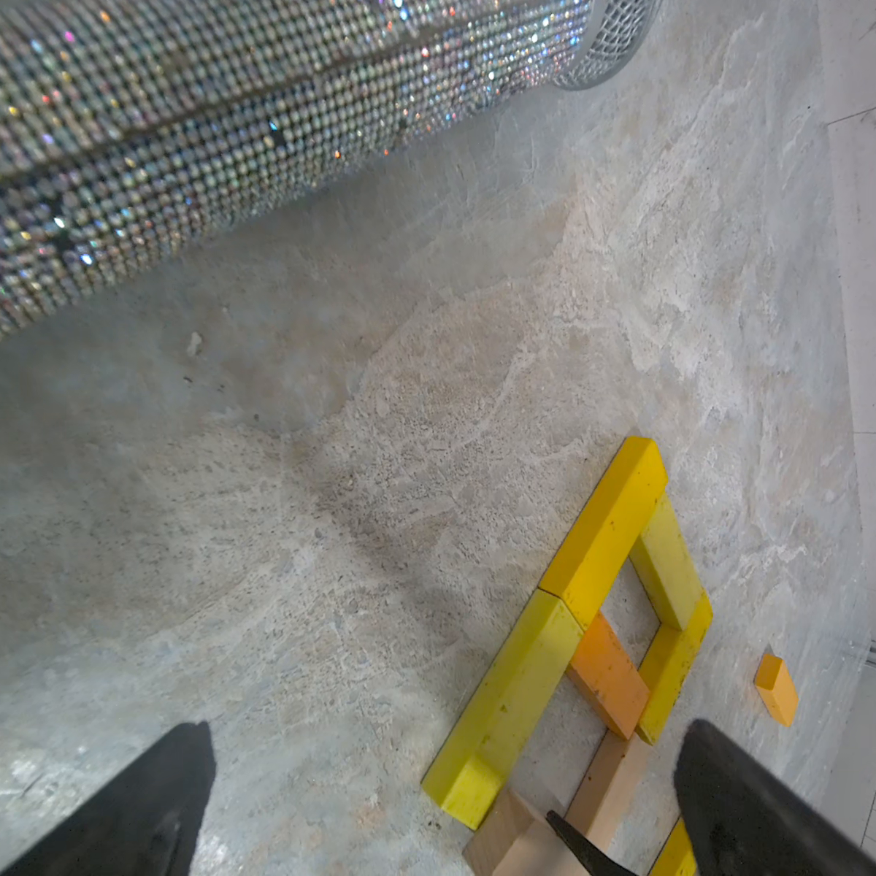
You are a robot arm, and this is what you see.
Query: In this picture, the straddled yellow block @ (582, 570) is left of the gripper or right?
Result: For alignment with the straddled yellow block @ (582, 570), the direction of travel is right.
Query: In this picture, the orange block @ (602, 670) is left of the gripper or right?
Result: For alignment with the orange block @ (602, 670), the direction of travel is right.
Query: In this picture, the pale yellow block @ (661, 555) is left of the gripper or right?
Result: For alignment with the pale yellow block @ (661, 555), the direction of travel is right.
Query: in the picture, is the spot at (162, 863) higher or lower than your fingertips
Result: The spot at (162, 863) is lower in the picture.
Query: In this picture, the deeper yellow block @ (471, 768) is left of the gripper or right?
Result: For alignment with the deeper yellow block @ (471, 768), the direction of travel is right.
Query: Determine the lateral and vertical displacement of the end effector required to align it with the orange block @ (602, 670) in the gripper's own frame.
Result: The in-plane displacement from the gripper axis to the orange block @ (602, 670) amounts to 0.077 m to the right and 0.103 m down.
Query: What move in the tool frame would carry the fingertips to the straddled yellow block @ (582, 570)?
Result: The fingertips will meet the straddled yellow block @ (582, 570) after a gripper-frame move of 0.061 m to the right, 0.048 m down and 0.107 m forward.
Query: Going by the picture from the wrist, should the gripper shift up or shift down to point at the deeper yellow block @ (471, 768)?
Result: Pointing the TCP at the deeper yellow block @ (471, 768) means moving it in the image down.
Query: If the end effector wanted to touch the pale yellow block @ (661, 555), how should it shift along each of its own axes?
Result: Measured from the fingertips in the gripper frame, the pale yellow block @ (661, 555) lies 0.114 m to the right, 0.070 m down and 0.145 m forward.
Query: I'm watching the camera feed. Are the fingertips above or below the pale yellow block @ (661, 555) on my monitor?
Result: The fingertips appear below the pale yellow block @ (661, 555) in the picture.
